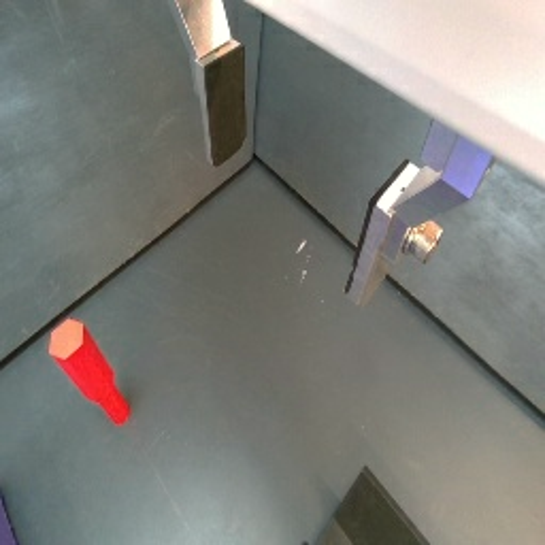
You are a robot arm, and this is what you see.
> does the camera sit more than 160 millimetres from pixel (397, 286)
Yes
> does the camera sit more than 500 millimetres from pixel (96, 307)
No
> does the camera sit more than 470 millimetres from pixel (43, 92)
No
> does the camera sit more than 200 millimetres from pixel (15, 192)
Yes
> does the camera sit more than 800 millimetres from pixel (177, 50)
No
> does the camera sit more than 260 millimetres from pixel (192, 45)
No
